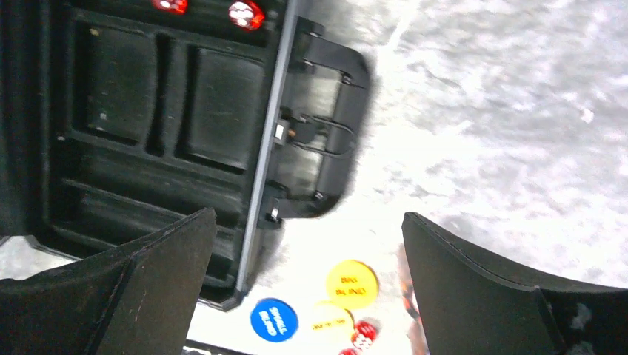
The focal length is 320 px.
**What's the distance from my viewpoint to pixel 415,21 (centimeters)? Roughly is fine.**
Roughly 24 cm.

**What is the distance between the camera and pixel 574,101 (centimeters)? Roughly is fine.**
Roughly 24 cm.

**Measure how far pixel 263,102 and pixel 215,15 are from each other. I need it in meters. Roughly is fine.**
Roughly 0.09 m.

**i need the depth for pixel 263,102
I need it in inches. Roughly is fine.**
Roughly 9 in.

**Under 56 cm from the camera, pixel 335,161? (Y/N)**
Y.

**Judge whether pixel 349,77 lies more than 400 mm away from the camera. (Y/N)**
N.

